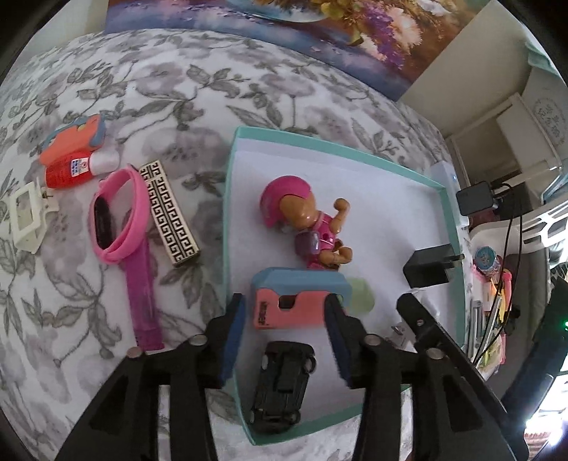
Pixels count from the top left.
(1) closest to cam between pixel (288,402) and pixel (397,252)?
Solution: Pixel (288,402) sits closer.
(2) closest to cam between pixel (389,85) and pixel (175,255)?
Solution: Pixel (175,255) sits closer.
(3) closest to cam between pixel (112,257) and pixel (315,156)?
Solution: Pixel (112,257) sits closer.
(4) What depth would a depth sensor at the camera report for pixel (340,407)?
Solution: 15.2 cm from the camera.
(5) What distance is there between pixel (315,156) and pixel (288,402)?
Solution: Around 20.0 cm.
